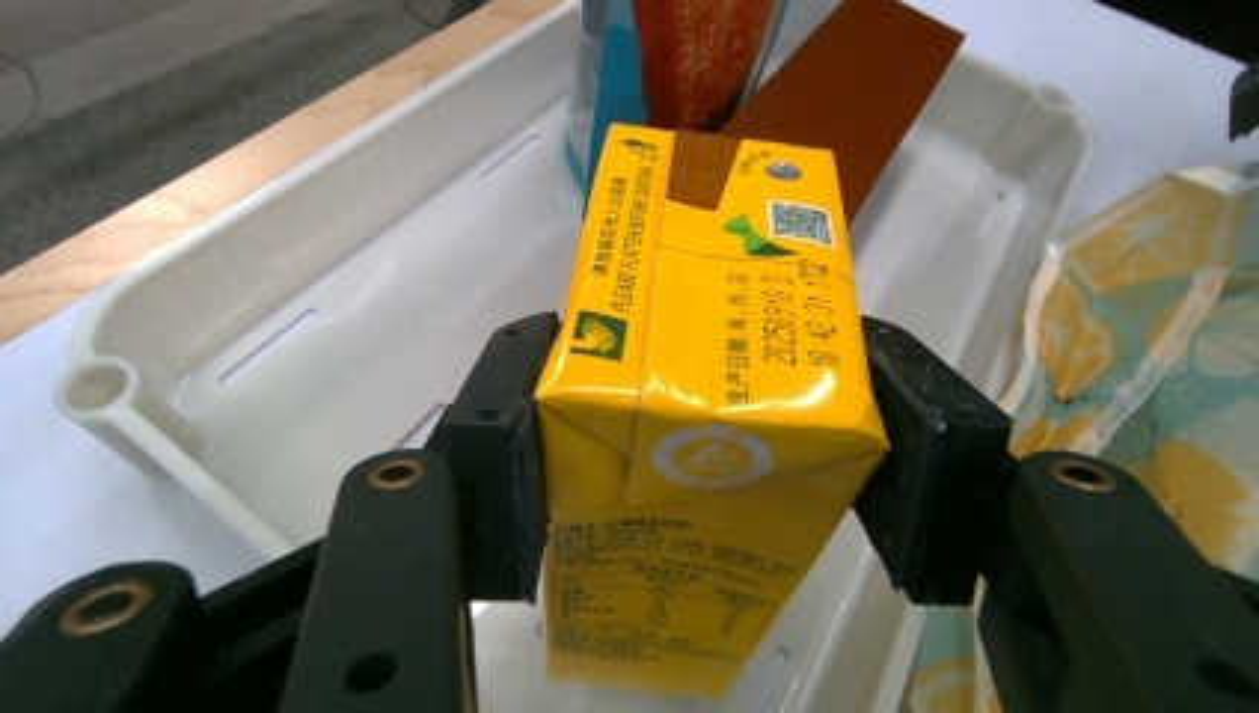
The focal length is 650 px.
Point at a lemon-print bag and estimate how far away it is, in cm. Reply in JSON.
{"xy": [1135, 393], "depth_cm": 17.2}
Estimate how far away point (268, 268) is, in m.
0.20
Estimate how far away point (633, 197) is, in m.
0.09
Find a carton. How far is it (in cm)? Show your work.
Position in the image: (714, 441)
Endpoints: (538, 394), (882, 437)
Size in the image = sqrt((882 - 538)**2 + (437 - 394)**2) = 347 px
Actual size ~ 3.9 cm
Distance from the camera = focal length * actual size / size in the image = 650 * 3.9 / 347 = 7.3 cm
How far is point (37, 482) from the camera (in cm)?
17.0
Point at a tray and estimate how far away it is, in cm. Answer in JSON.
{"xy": [274, 352], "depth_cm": 19.5}
